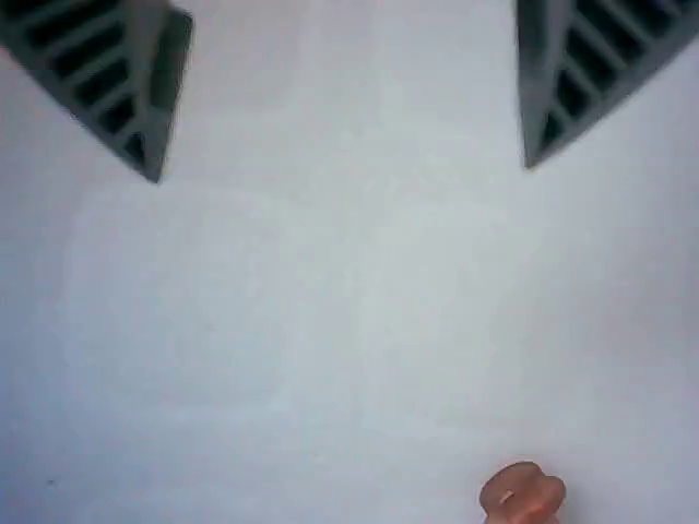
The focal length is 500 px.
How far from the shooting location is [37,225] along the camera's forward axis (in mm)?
240

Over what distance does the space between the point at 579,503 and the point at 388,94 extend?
8.56 inches

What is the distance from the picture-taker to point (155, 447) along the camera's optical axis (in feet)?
0.78

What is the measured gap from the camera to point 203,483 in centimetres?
23.6

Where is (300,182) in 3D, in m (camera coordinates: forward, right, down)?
(0.243, -0.018, -0.036)

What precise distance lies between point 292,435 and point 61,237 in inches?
5.73

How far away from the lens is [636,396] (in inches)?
9.45

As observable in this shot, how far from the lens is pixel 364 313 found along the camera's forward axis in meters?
0.24

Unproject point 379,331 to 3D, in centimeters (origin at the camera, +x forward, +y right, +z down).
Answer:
(24.0, 2.0, 3.7)

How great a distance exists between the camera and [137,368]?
238 mm

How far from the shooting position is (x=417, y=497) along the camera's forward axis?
237mm

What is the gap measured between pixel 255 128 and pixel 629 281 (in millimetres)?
197

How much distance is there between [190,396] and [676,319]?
9.36 inches

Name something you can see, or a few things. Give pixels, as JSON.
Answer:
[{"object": "loose copper bolt", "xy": [523, 498]}]

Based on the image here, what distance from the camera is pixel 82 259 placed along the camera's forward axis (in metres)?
0.24
